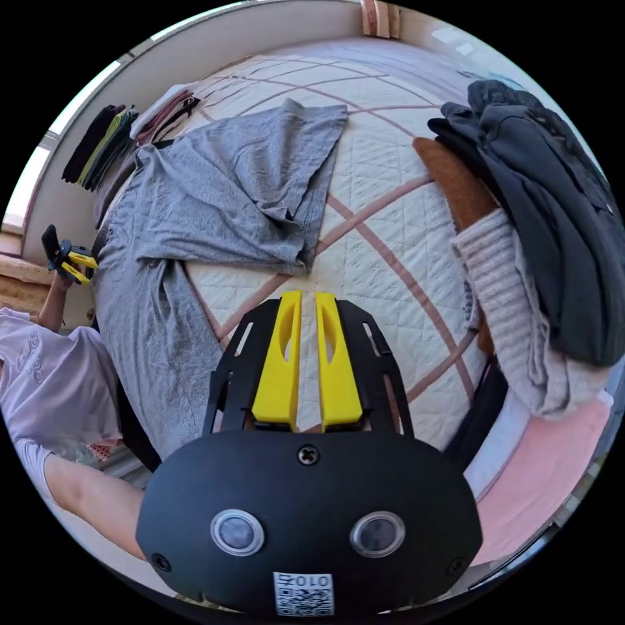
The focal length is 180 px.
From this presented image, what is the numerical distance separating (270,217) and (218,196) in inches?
2.91

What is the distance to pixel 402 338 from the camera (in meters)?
0.146

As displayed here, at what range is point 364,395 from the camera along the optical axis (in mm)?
66

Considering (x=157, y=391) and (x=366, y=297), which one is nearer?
(x=366, y=297)

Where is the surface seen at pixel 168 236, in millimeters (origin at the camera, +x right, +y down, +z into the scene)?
(-171, -100, 163)

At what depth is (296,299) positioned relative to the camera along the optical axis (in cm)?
11.2

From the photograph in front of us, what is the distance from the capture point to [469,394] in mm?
135

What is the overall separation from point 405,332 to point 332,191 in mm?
150

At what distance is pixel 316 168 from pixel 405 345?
0.639 ft

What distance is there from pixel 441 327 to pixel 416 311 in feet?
0.098

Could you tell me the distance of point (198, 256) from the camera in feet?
0.546

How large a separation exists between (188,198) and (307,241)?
0.566ft

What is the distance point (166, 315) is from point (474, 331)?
0.338m

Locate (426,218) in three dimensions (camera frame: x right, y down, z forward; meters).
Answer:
(0.110, -0.099, 0.141)

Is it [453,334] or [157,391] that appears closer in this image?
[453,334]

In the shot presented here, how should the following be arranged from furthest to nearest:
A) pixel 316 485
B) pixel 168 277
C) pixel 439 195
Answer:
pixel 168 277, pixel 439 195, pixel 316 485

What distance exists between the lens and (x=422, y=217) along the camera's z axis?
14.1 centimetres

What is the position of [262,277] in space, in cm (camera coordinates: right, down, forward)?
(-4.7, -4.0, 16.2)

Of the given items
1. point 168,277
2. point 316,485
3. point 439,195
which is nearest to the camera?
point 316,485

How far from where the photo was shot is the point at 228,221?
156mm

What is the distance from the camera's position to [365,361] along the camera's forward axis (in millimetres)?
78

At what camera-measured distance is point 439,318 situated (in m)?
0.141

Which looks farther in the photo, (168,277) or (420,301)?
(168,277)
